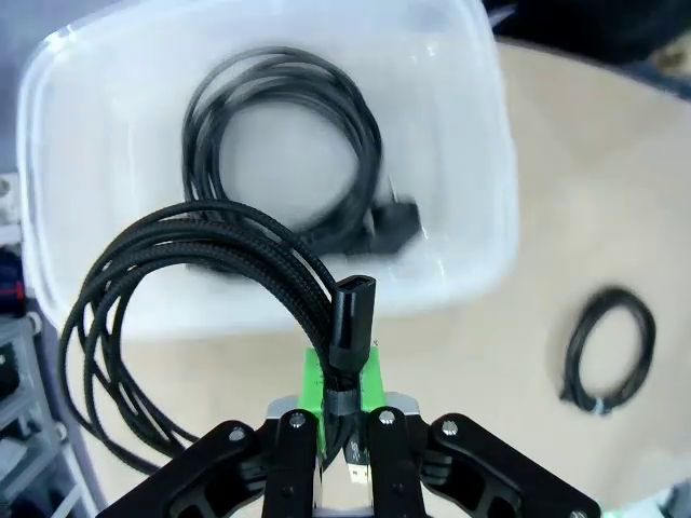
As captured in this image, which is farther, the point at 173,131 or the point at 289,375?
the point at 289,375

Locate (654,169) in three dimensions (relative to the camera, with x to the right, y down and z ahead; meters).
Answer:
(0.355, -0.109, 0.337)

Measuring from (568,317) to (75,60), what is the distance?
0.525 meters

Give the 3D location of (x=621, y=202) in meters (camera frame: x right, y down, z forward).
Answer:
(0.296, -0.068, 0.342)

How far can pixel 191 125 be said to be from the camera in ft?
0.951

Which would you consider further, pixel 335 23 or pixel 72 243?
pixel 72 243

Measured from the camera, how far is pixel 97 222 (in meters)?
0.322

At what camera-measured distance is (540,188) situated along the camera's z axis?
0.337 metres

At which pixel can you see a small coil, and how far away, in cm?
[610, 350], 36.7 cm

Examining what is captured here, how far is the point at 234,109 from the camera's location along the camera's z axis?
0.956 ft

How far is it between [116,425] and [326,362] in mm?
369

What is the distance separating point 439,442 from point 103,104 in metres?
0.369

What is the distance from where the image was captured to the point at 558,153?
1.090 ft

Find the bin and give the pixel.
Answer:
[475, 162]

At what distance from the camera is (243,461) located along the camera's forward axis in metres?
0.096

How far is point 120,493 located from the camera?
0.379 meters

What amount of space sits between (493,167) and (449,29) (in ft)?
0.348

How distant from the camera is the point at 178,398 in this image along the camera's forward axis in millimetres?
357

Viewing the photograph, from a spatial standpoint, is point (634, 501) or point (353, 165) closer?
point (353, 165)
